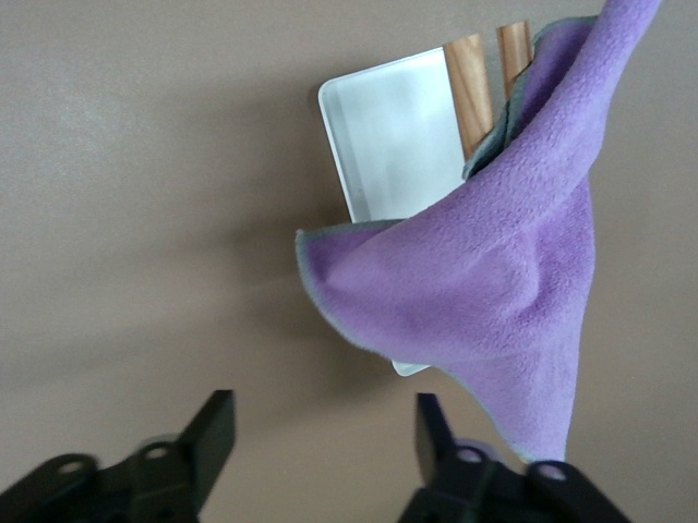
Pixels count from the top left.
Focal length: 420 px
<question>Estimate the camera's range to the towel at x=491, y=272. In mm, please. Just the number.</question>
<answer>195</answer>
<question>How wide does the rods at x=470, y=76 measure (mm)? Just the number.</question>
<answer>14</answer>
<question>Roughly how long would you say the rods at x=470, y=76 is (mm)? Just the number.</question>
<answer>41</answer>
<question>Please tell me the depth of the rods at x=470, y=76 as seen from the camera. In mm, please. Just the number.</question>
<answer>170</answer>
